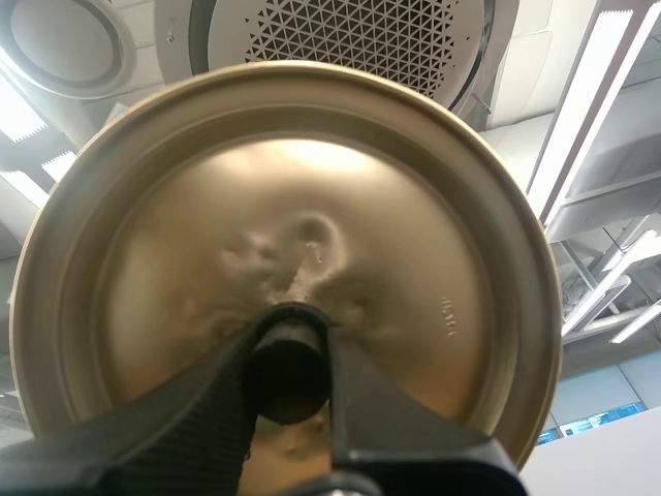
the lid at pixel x=413, y=259 distance to camera - 0.139 m.
point-to-point distance the spot at x=602, y=255–the lid at pixel x=413, y=259 - 4.232 m.
depth to the spot at x=101, y=150 - 0.125 m.
camera depth of the spot at x=602, y=255 - 3.632 m.
viewer distance to the spot at x=311, y=194 - 0.137 m.
the spot at x=619, y=177 camera distance - 2.740 m.
camera-to-spot at x=122, y=67 distance - 1.647 m.
the spot at x=619, y=177 distance from the spot at x=321, y=162 - 3.281 m.
